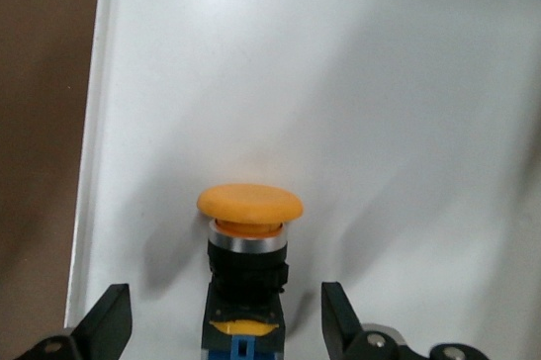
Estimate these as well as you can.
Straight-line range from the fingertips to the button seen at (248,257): 0.035 meters.
